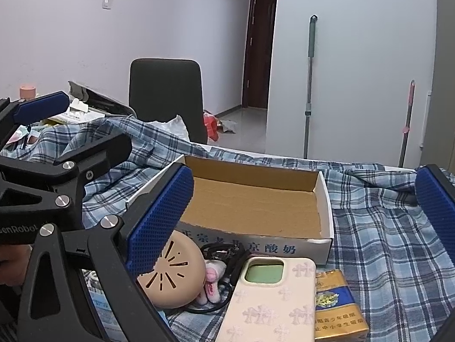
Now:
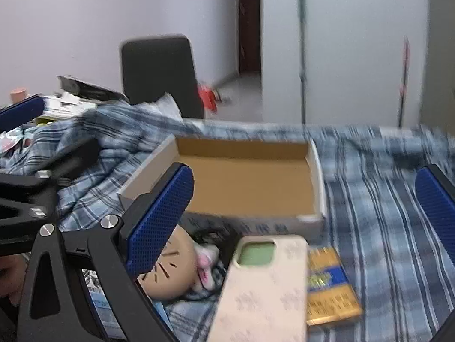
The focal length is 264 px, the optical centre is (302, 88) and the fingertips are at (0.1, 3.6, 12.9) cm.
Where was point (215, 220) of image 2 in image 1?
[224, 237]
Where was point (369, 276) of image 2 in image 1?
[374, 298]
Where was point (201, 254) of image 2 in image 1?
[209, 268]
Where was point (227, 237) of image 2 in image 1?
[236, 253]
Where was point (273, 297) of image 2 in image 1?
[282, 312]
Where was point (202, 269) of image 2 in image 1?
[209, 282]
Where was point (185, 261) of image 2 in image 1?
[193, 273]
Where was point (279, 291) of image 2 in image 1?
[288, 307]
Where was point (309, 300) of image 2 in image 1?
[317, 316]
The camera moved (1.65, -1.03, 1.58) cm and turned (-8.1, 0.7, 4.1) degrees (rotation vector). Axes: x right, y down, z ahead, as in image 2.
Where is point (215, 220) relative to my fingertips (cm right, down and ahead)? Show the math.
Same point in image 1: (224, 237)
Lens distortion: too large to triangulate
Depth ≈ 23.7 cm
Right of the camera ≈ -9.0 cm
Down from the camera ≈ 13.5 cm
From the fingertips = (right, down, depth) - fingertips = (-9.0, 13.5, 23.7) - (0.1, 3.6, 12.9) = (-9.1, 9.9, 10.8) cm
Between the fingers? no
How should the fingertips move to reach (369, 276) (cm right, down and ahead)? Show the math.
Same point in image 1: (374, 298)
Lens distortion: too large to triangulate
Depth ≈ 20.4 cm
Right of the camera ≈ 6.6 cm
Down from the camera ≈ 18.3 cm
From the fingertips = (right, down, depth) - fingertips = (6.6, 18.3, 20.4) - (0.1, 3.6, 12.9) = (6.5, 14.7, 7.5) cm
Between the fingers? no
